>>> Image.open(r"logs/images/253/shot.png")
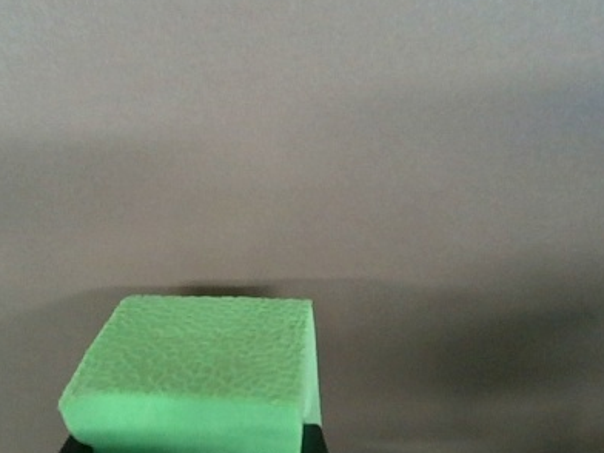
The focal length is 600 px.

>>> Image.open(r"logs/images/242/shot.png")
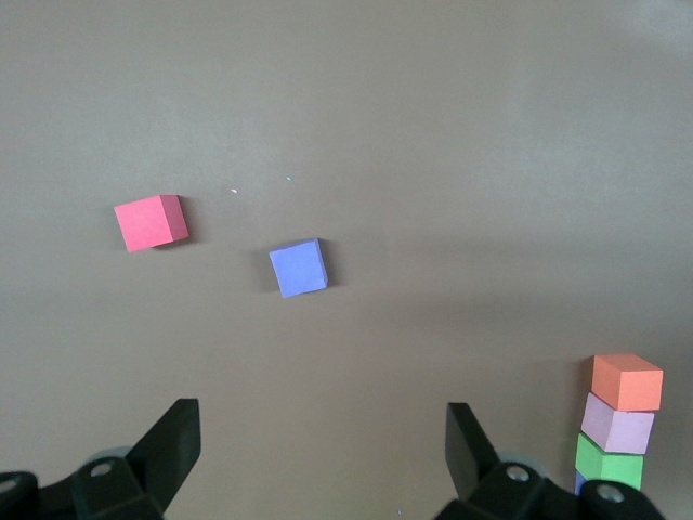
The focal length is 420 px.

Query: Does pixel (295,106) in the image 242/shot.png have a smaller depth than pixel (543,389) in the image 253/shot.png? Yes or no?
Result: No
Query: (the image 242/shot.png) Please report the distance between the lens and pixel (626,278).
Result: 0.615 m
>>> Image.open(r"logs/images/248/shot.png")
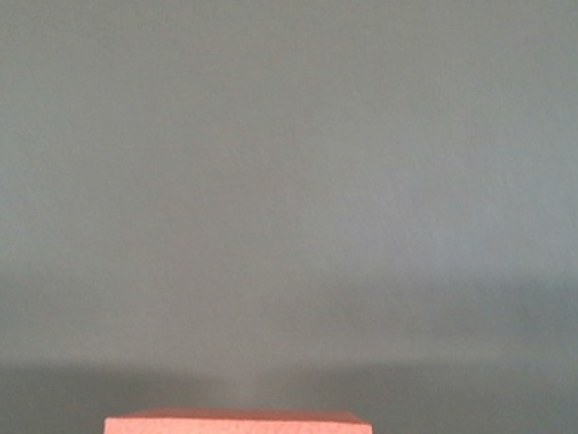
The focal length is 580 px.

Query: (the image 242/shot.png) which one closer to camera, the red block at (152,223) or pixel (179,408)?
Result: Pixel (179,408)
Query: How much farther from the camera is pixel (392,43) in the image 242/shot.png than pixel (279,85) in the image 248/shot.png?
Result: 0.277 m
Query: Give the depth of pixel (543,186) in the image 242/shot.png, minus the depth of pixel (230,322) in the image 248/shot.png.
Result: 0.320 m
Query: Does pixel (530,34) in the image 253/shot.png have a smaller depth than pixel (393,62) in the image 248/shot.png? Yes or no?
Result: Yes
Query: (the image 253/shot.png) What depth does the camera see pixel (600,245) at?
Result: 0.215 m
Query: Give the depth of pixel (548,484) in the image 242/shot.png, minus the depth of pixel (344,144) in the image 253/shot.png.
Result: -0.090 m
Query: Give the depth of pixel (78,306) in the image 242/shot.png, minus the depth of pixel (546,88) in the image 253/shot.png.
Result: 0.401 m
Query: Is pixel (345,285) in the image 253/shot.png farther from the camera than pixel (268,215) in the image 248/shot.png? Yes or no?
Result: No
